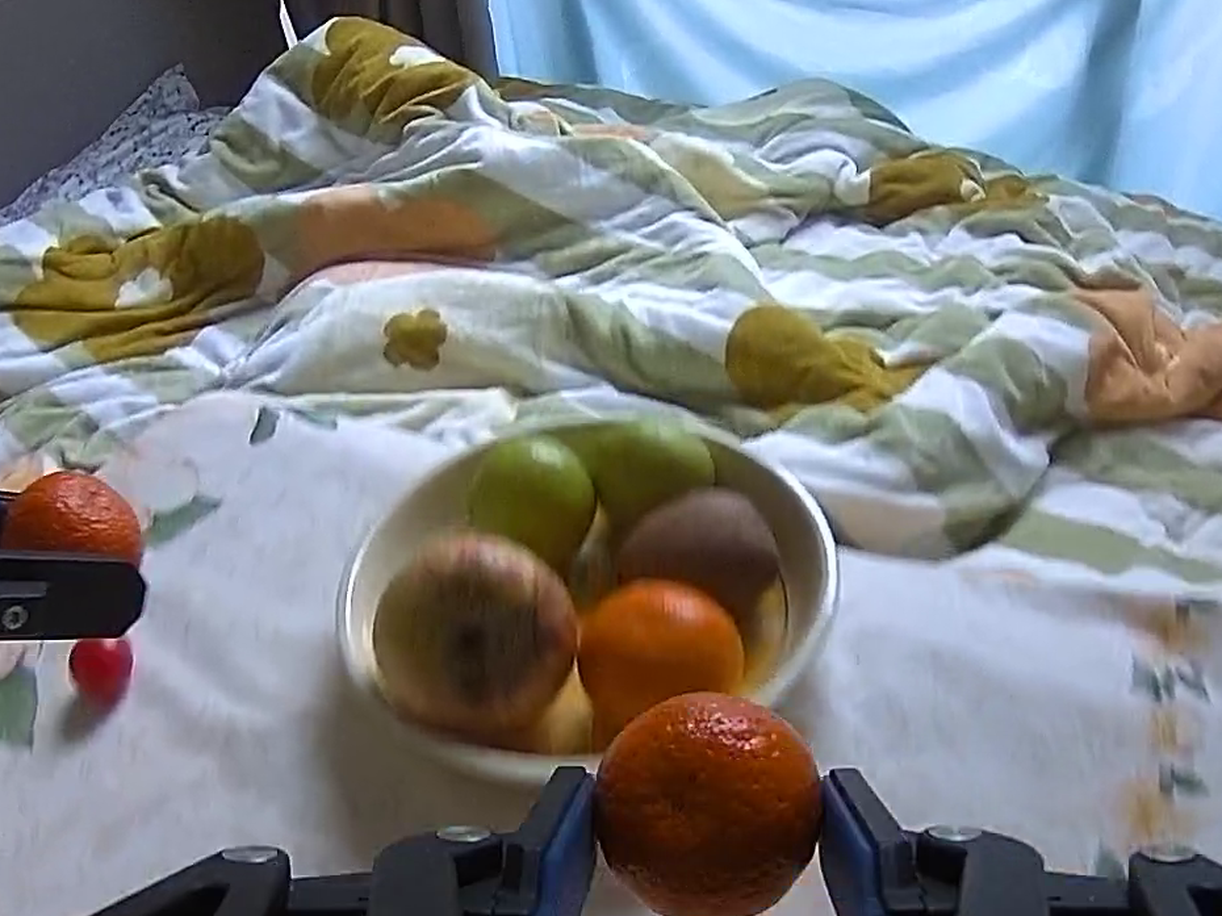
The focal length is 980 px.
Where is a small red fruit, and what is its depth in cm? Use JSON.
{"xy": [99, 666], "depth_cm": 36.0}
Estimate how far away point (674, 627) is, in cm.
32.7
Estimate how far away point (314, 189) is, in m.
1.005
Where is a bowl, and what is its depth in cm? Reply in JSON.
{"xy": [435, 506], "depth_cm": 41.6}
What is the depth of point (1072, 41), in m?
1.218
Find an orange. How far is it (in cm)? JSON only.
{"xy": [704, 791], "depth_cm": 12.4}
